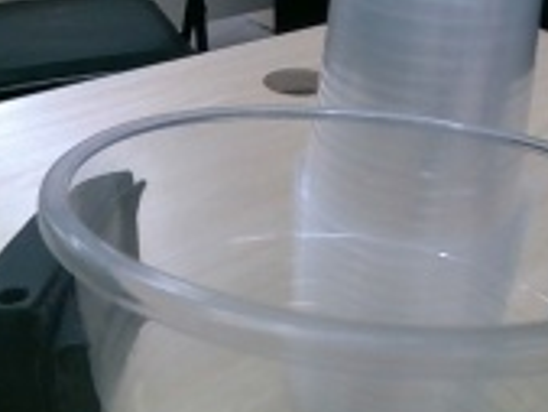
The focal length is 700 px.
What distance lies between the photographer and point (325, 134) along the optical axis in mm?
136

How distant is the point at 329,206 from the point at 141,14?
47.44 inches

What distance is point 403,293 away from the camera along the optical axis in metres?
0.136

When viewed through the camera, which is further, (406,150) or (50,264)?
(406,150)

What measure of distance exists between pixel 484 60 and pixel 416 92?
0.018m

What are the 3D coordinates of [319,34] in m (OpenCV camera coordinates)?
(0.038, -0.143, 0.578)

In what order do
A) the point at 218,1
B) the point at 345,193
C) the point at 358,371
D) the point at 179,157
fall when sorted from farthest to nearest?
the point at 218,1 → the point at 345,193 → the point at 179,157 → the point at 358,371

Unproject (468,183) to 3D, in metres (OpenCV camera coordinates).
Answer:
(0.035, -0.004, 0.126)

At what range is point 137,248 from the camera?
10.7cm

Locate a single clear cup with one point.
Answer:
(374,322)

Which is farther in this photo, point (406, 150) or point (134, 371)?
point (406, 150)

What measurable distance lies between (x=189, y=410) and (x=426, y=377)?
0.072 ft

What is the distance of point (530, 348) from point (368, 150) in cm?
8.1

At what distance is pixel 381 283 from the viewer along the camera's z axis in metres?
0.139

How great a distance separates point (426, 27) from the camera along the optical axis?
0.164 meters

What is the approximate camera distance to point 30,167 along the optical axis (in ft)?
1.268

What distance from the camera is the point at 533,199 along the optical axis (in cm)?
11.6

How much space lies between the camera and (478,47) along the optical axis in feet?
0.544
